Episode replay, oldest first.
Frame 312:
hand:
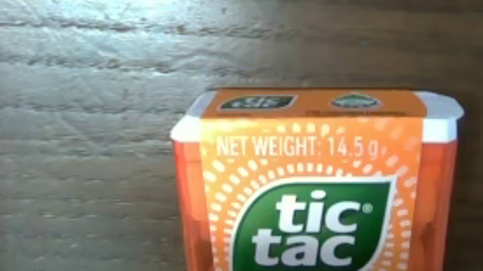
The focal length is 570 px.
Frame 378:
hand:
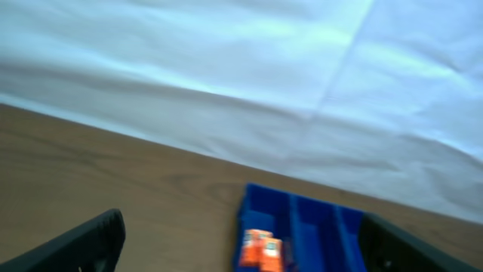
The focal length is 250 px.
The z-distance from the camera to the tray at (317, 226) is 54.4 centimetres.
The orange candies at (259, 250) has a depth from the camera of 44.5 centimetres.
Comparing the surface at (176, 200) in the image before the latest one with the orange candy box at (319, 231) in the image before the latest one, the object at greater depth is the surface at (176, 200) in the image before the latest one.
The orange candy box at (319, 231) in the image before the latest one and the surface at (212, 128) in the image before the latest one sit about 1.9 centimetres from each other.
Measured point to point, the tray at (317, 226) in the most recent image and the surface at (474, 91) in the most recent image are 41.3 centimetres apart.
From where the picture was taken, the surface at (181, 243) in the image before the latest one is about 9.7 centimetres away.
